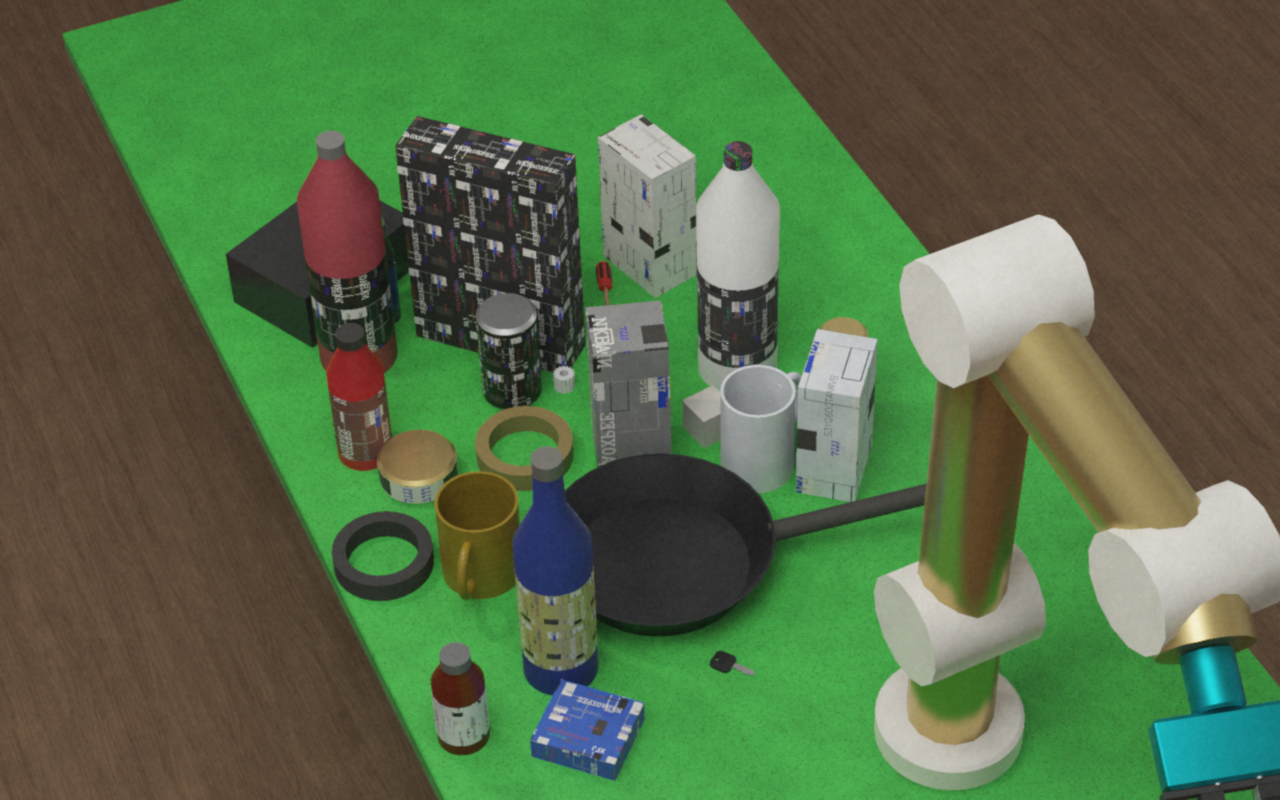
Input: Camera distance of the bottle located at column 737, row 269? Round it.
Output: About 286 centimetres.
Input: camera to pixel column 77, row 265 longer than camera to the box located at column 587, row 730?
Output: Yes.
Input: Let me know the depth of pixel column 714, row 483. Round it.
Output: About 285 centimetres.
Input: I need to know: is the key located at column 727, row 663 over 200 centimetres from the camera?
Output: Yes.
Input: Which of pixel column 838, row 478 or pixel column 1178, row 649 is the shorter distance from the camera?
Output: Pixel column 1178, row 649.
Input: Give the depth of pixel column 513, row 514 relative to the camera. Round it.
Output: About 273 centimetres.
